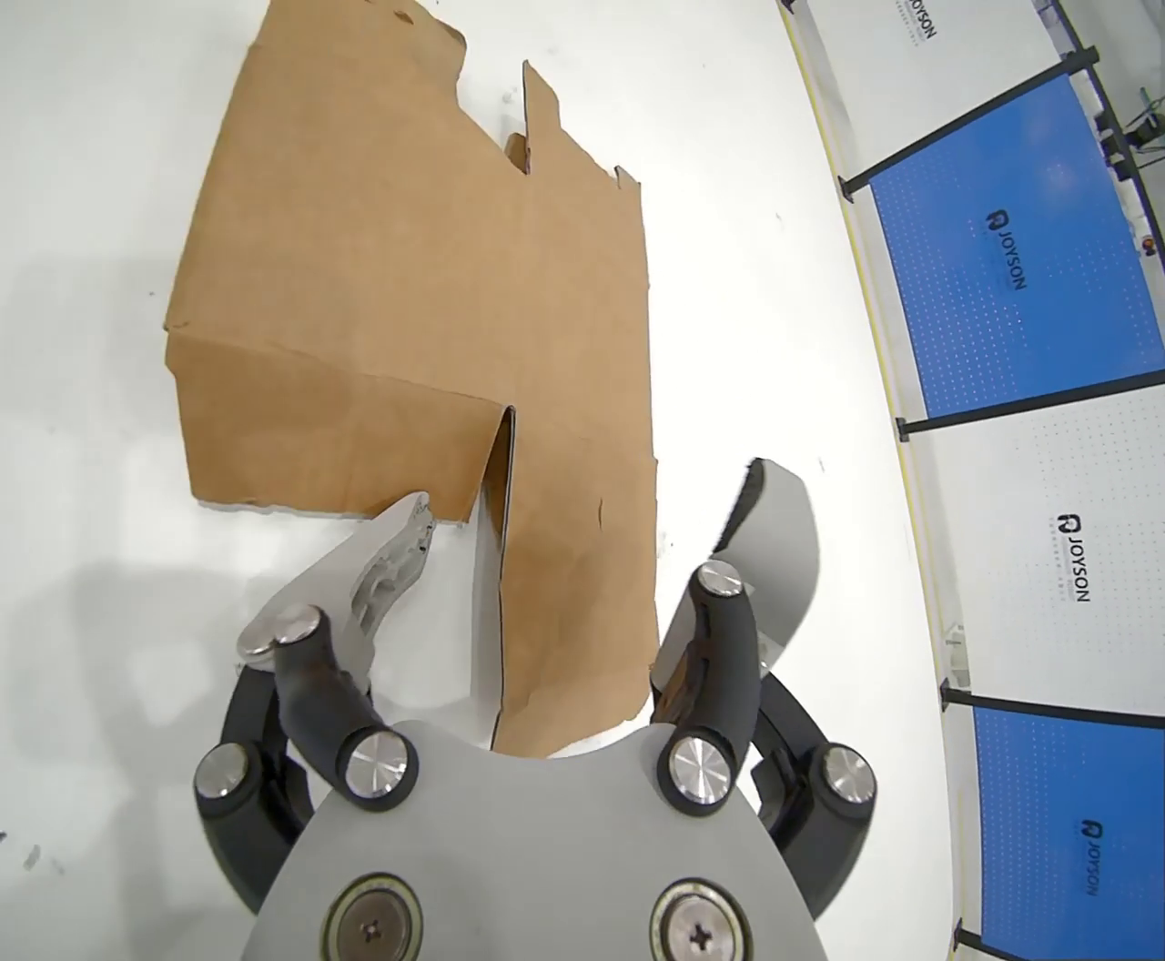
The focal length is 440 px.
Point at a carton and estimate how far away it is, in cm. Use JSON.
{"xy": [410, 274], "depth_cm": 13.0}
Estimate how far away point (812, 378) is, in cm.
30.1
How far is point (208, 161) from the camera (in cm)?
11.3
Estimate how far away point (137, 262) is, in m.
0.10
